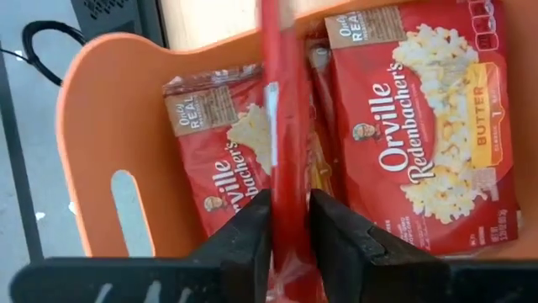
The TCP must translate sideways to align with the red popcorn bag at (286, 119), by 0.005 meters left.
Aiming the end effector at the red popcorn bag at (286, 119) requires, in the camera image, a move up.
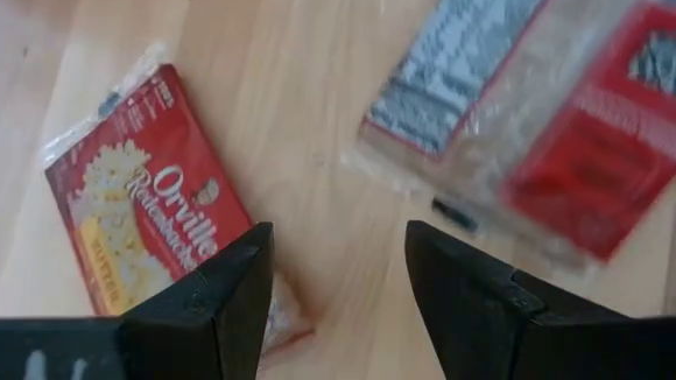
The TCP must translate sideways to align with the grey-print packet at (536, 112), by 0.077 meters right.
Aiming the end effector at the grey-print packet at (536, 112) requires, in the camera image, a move up.
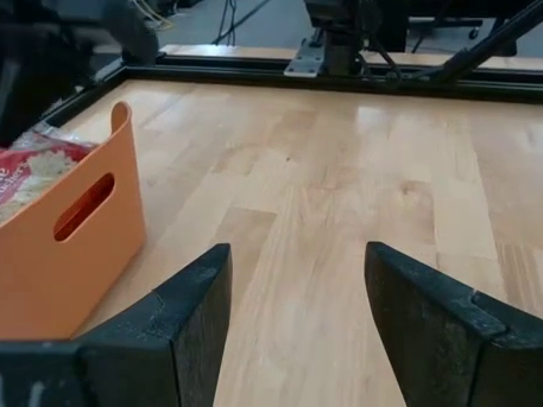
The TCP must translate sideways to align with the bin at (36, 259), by 0.139 meters left.
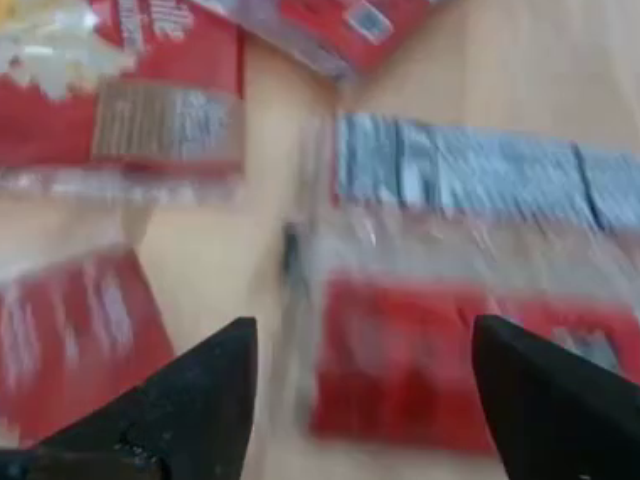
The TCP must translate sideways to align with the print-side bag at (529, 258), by 0.051 meters right.
